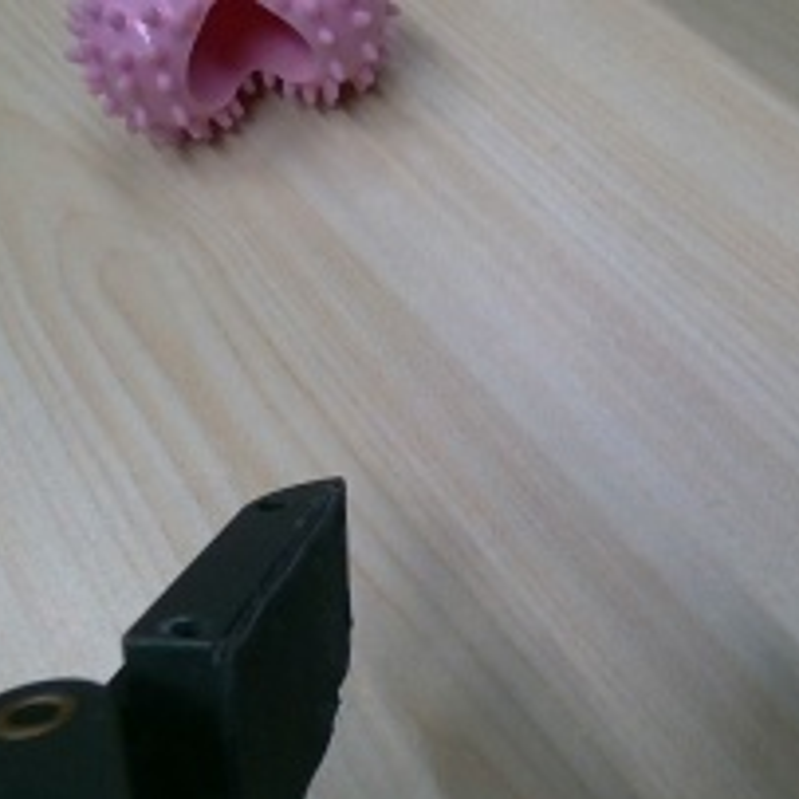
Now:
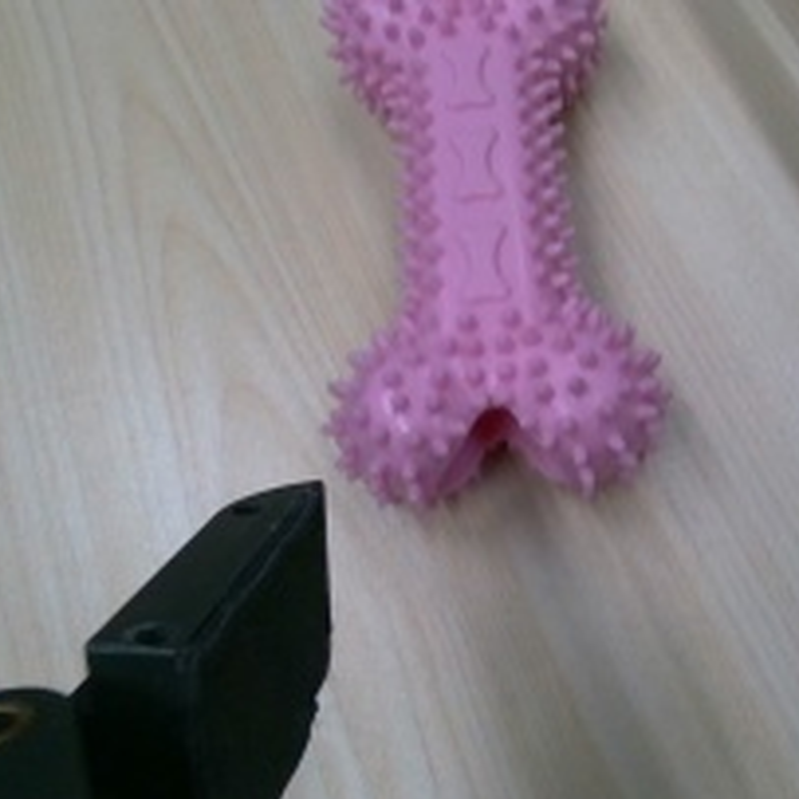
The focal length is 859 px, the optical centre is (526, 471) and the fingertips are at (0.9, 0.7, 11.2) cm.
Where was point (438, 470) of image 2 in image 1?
[188, 74]
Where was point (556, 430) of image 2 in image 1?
[303, 13]
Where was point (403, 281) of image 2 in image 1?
out of view
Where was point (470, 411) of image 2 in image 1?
[204, 2]
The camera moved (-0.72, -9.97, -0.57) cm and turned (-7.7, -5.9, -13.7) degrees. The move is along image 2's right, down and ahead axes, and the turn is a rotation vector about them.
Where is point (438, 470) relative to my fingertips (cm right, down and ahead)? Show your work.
Same point in image 1: (188, 74)
Lens distortion: small
Without the rotation = (188, 74) rotated by (7.7, 5.9, 13.7) degrees = (384, -125)
Disparity in y = -125 - 470 = -595 px
Pixels from centre = -125 - 471 = -596 px
Depth = (focal length * move down - pixels from centre * move ahead) / disparity = (859 * (-9.97) - (-596) * (-0.57)) / (-595) = (-8564.23 - 339.72) / (-595) = -8903.95 / (-595) = 15.0 cm
Right of the camera = (x - centre x) * depth / focal length = (438 - 526) * 15.0 / 859 = -1.5 cm
Down from the camera = (y - centre y) * depth / focal length = (470 - 471) * 15.0 / 859 = 0.0 cm
Offset = (right, down, depth) - fingertips = (-1.5, 0.0, 15.0) - (0.9, 0.7, 11.2) = (-2.4, -0.7, 3.8) cm
Would closing now pinch that exact spot? no
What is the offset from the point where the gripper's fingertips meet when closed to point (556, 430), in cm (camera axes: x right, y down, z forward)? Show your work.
Same point in image 1: (303, 13)
Lens distortion: small
Without the rotation = (303, 13) rotated by (7.7, 5.9, 13.7) degrees = (515, -172)
Disparity in y = -172 - 430 = -602 px
Pixels from centre = -172 - 471 = -643 px
Depth = (focal length * move down - pixels from centre * move ahead) / disparity = (859 * (-9.97) - (-643) * (-0.57)) / (-602) = (-8564.23 - 366.51) / (-602) = -8930.74 / (-602) = 14.8 cm
Right of the camera = (x - centre x) * depth / focal length = (556 - 526) * 14.8 / 859 = 0.5 cm
Down from the camera = (y - centre y) * depth / focal length = (430 - 471) * 14.8 / 859 = -0.7 cm
Offset = (right, down, depth) - fingertips = (0.5, -0.7, 14.8) - (0.9, 0.7, 11.2) = (-0.4, -1.4, 3.6) cm
Would closing now pinch that exact spot? no
